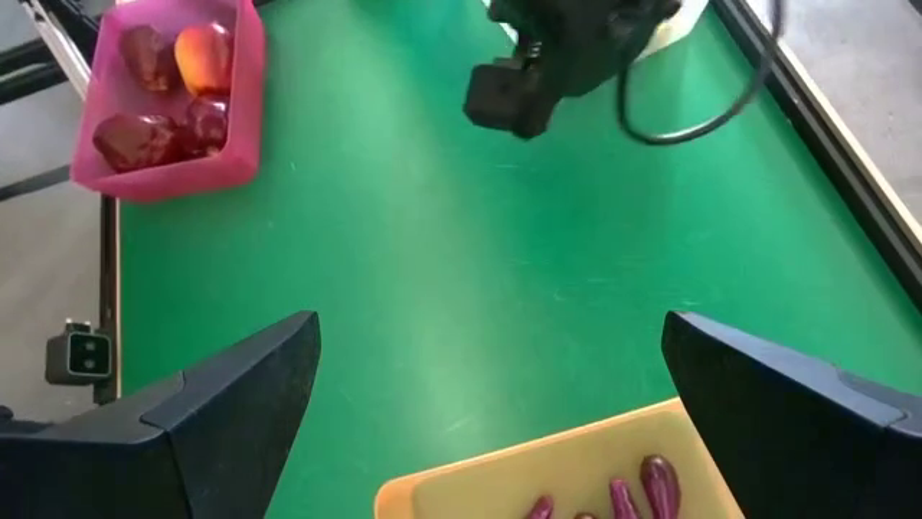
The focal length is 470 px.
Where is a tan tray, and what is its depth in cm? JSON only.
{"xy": [487, 488], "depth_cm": 38.7}
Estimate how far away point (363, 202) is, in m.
0.50
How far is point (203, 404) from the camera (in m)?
0.07
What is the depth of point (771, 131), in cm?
45.0
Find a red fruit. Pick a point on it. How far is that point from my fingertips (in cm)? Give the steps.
Where the fingertips would meet: pixel (507, 341), depth ≈ 10.9 cm
Red fruit: pixel (136, 139), depth ≈ 51.1 cm
Forward = object depth - fingertip depth = 51.1 - 10.9 = 40.2 cm
Right of the fingertips ≈ -37.0 cm
Down from the fingertips ≈ -15.3 cm
Total distance = sqrt(forward^2 + right^2 + down^2) = sqrt(40.2^2 + (-37.0)^2 + (-15.3)^2) = 56.7 cm
